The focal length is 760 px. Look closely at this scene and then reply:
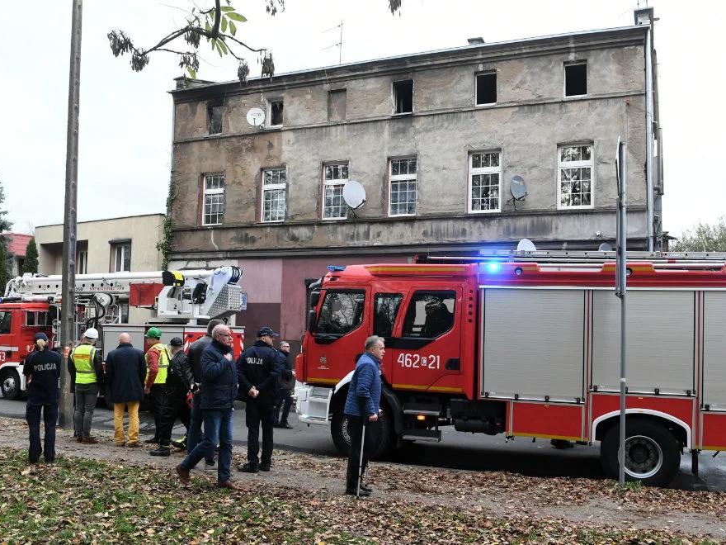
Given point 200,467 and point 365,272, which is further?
point 365,272

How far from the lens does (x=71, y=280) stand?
12975 mm

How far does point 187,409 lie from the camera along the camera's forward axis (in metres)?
11.1

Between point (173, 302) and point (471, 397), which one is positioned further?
point (173, 302)

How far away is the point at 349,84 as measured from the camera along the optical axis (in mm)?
23335

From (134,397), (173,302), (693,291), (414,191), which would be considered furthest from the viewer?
(414,191)

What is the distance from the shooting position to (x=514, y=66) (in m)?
21.0

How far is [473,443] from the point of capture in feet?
42.6

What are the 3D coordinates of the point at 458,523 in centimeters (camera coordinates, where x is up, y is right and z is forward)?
(-233, 89, 703)

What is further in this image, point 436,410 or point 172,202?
point 172,202

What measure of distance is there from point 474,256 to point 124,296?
10.7 meters

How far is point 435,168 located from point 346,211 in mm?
3125

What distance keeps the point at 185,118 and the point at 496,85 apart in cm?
1096

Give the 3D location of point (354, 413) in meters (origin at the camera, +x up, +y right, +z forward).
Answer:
(-1.54, -0.09, 8.30)

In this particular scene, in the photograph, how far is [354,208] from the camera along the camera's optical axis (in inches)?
890

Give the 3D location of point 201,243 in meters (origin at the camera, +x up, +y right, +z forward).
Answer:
(0.98, -5.41, 25.43)

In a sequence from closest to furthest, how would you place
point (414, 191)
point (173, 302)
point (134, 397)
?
point (134, 397) < point (173, 302) < point (414, 191)

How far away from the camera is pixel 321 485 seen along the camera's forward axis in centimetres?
865

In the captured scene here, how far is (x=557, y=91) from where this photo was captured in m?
20.5

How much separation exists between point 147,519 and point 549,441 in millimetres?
8656

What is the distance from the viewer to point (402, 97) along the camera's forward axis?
909 inches

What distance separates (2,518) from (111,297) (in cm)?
1254

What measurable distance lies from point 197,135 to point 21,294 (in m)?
8.60
